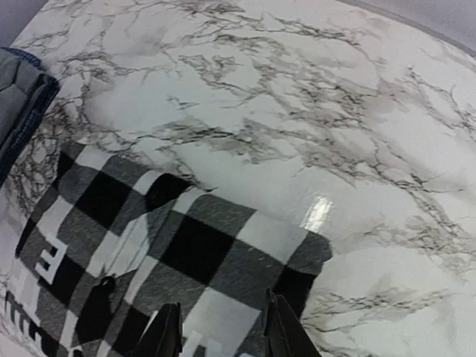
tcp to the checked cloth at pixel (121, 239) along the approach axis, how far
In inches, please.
The forward offset of the checked cloth from the gripper's fingertips along the tool axis is 3.9 inches.
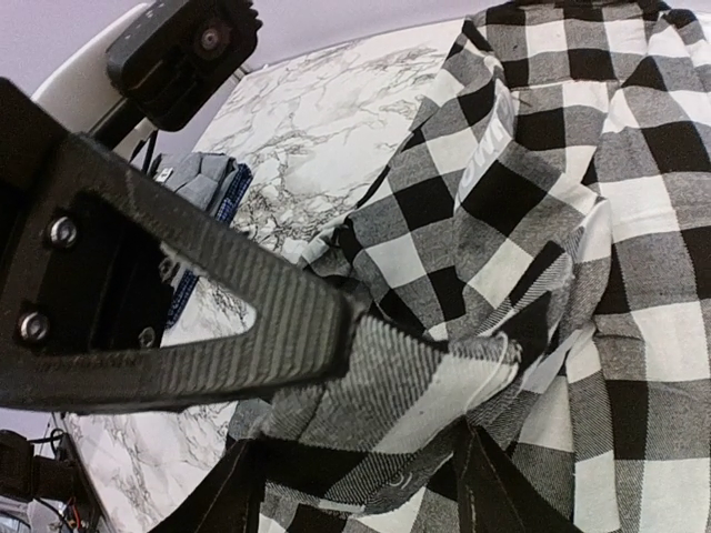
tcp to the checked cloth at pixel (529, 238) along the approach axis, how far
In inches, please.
The forward offset of the checked cloth from the gripper's fingertips along the tool axis is 4.8 inches.
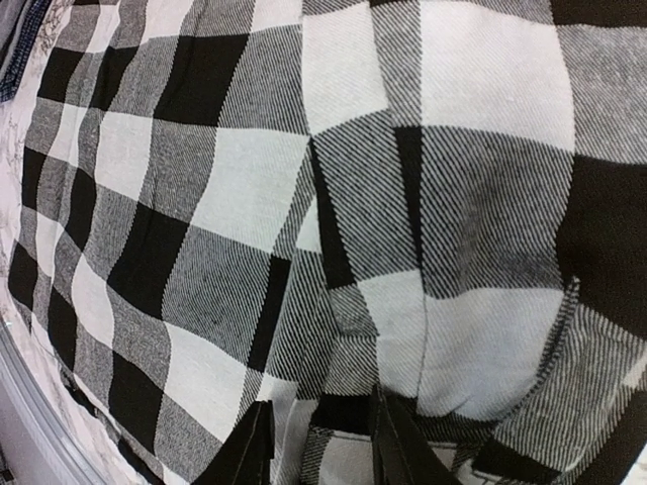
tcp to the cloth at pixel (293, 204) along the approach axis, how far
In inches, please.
The forward offset of the cloth at pixel (293, 204) from the gripper's fingertips along the tool axis is 1.4 inches.
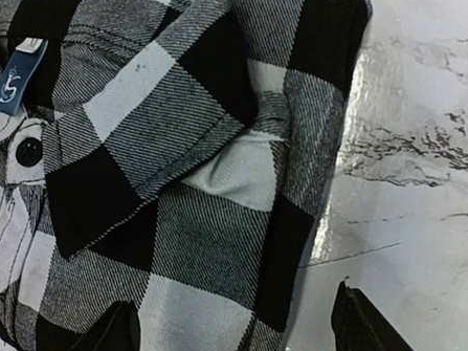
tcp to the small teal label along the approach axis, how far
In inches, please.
The forward offset of the small teal label from the gripper's fingertips along the tool axis is 3.0 inches.
